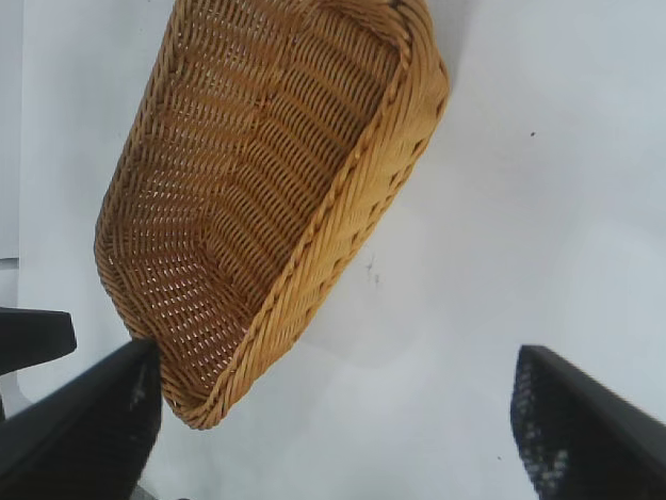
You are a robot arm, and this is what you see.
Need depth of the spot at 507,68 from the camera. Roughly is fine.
28 cm.
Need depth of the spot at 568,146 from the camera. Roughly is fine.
26 cm.
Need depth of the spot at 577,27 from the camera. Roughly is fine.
26 cm.
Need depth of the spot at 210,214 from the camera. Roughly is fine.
42 cm.
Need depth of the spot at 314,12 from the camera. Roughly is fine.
35 cm.
